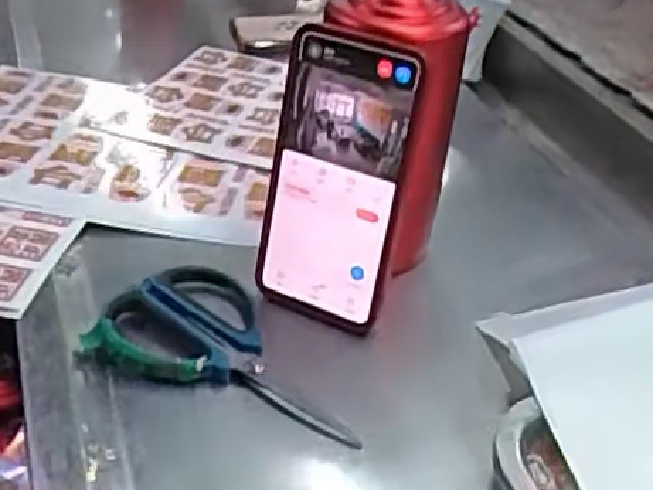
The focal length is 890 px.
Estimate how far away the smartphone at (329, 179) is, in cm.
50.4
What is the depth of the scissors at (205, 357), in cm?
49.3
